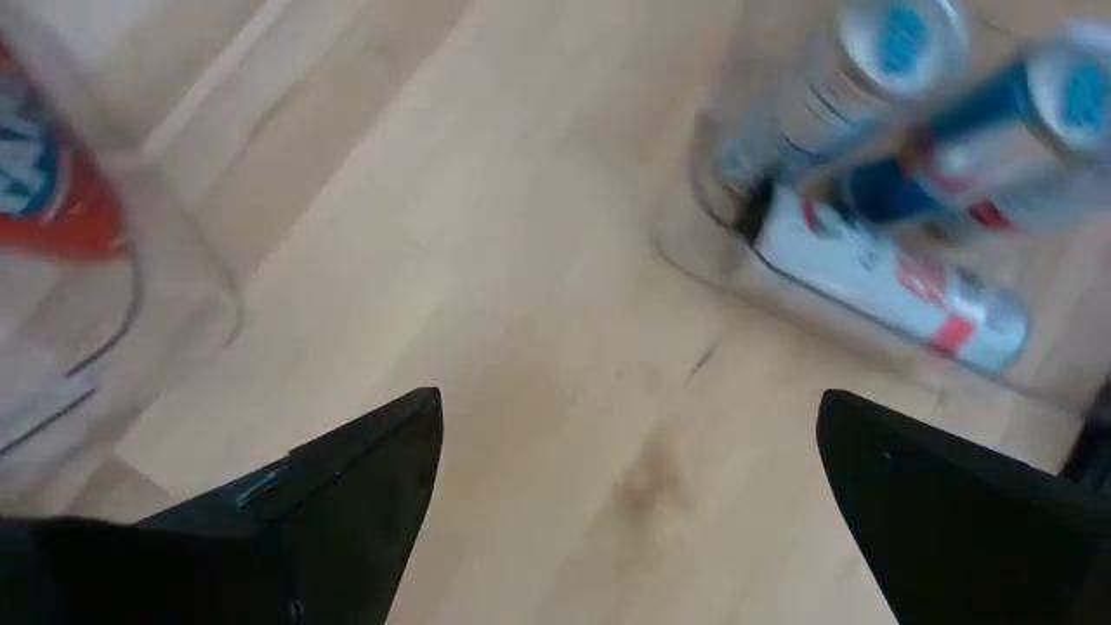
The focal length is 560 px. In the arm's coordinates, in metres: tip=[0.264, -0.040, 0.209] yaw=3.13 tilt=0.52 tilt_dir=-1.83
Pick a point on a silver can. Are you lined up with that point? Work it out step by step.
Silver can: at (886, 58)
Where the gripper would land: (527, 408)
Error right in the picture ≈ 0.127 m
Error up in the picture ≈ 0.134 m
Picture right, in the arm's axes = (cos(yaw), sin(yaw)) = (cos(3.13), sin(3.13)) = (-1.000, 0.012)
Picture up, in the arm's axes = (-sin(yaw), cos(yaw)) = (-0.012, -1.000)
Move = error right × picture right + error up × picture up = 0.127 × (-1.000, 0.012) + 0.134 × (-0.012, -1.000) = (-0.129, -0.132) m
Goal = tip + move = (0.264, -0.040) + (-0.129, -0.132) = (0.135, -0.172) m
Distance to move = √((-0.129)² + (-0.132)²) = 0.185 m
Lined up (within 0.02 m)? 0.185 ≥ 0.02, so no
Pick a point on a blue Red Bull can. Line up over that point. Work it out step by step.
Blue Red Bull can: at (1025, 129)
Where the gripper would land: (527, 408)
Error right in the picture ≈ 0.203 m
Error up in the picture ≈ 0.117 m
Picture right, in the arm's axes = (cos(yaw), sin(yaw)) = (cos(3.13), sin(3.13)) = (-1.000, 0.012)
Picture up, in the arm's axes = (-sin(yaw), cos(yaw)) = (-0.012, -1.000)
Move = error right × picture right + error up × picture up = 0.203 × (-1.000, 0.012) + 0.117 × (-0.012, -1.000) = (-0.204, -0.115) m
Goal = tip + move = (0.264, -0.040) + (-0.204, -0.115) = (0.060, -0.155) m
Distance to move = √((-0.204)² + (-0.115)²) = 0.234 m
Lined up already (within 0.02 m)? 0.234 ≥ 0.02, so no
